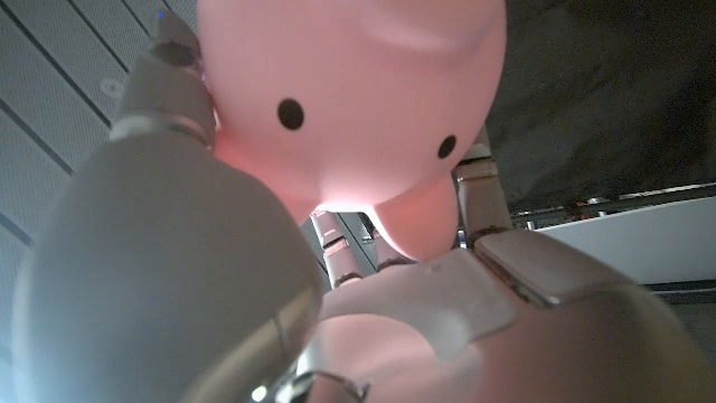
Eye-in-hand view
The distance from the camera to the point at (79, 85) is 22.7 in.
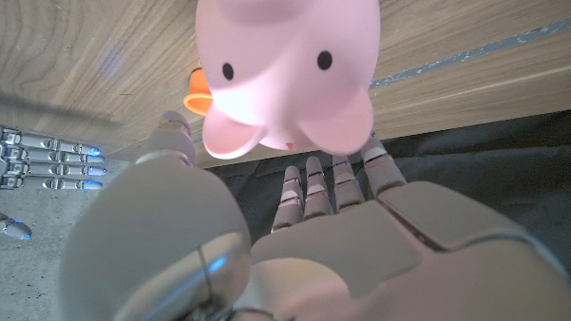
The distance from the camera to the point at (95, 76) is 11.1 in.
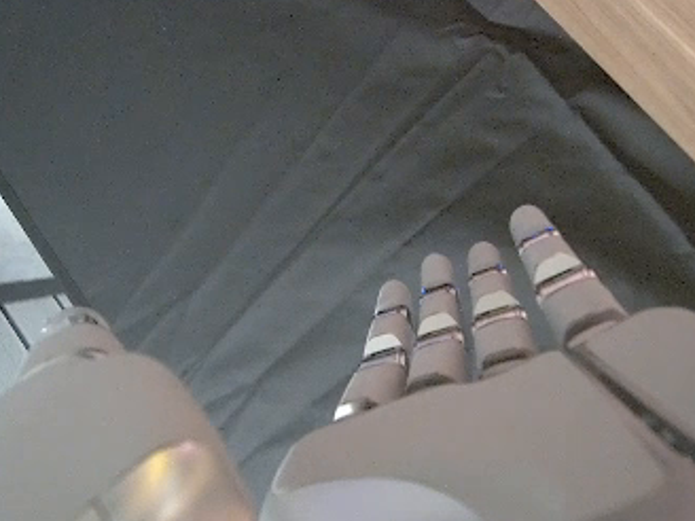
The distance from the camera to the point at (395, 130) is 24.6 in.
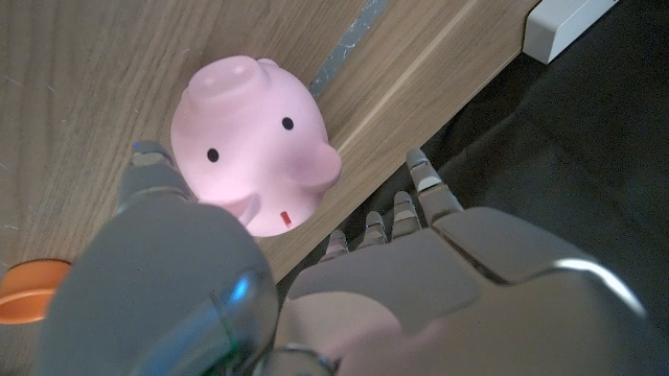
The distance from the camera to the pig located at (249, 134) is 5.6 in.
